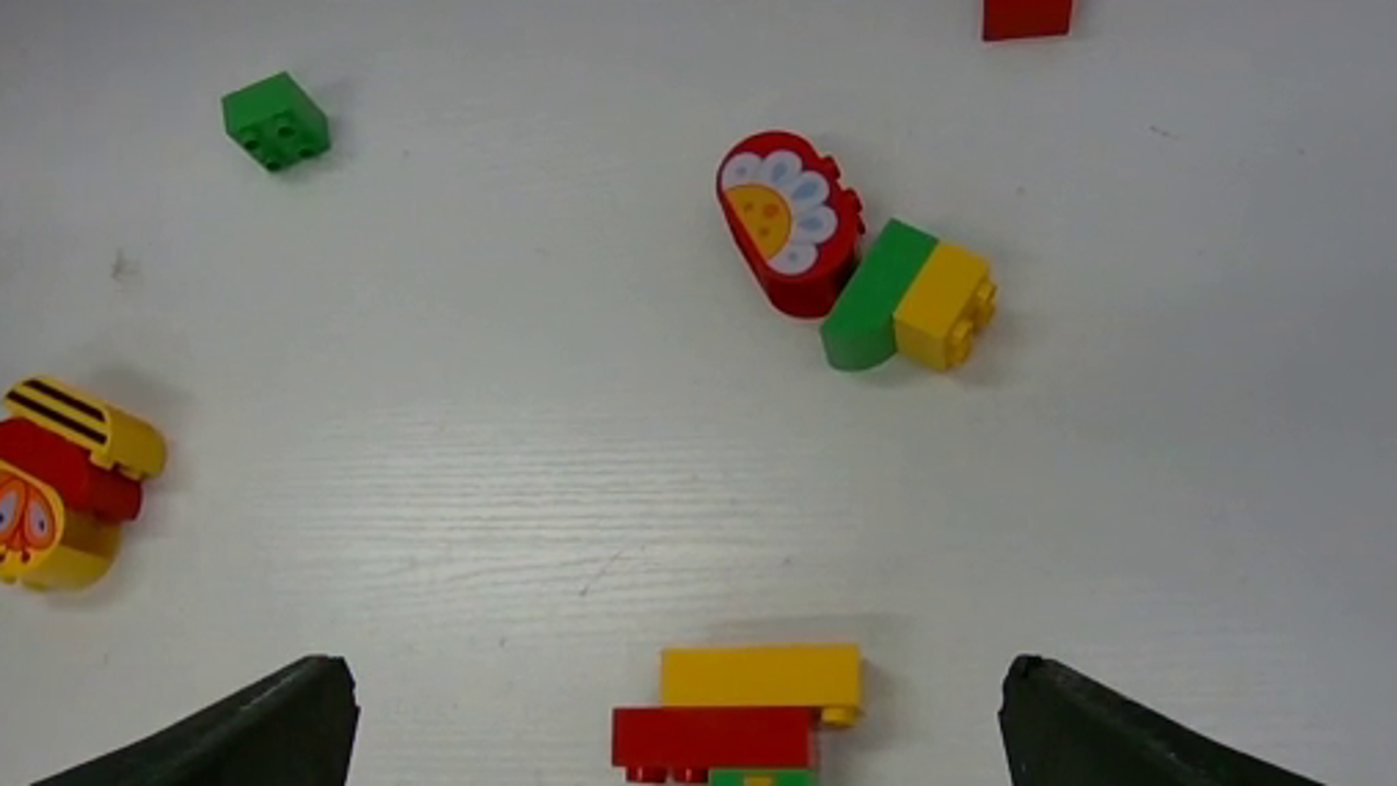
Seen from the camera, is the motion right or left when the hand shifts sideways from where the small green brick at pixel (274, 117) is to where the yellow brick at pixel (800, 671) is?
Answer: Right.
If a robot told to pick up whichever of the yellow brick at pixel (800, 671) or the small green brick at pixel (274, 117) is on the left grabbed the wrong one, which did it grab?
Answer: The yellow brick.
